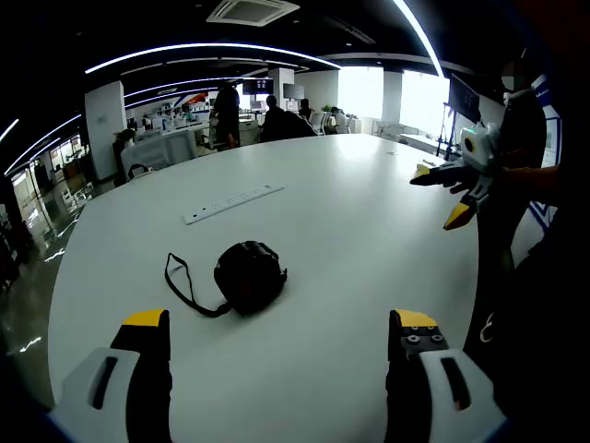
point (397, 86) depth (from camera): 3764 mm
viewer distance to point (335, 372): 174 mm
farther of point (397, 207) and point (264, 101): point (264, 101)
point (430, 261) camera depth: 313 mm
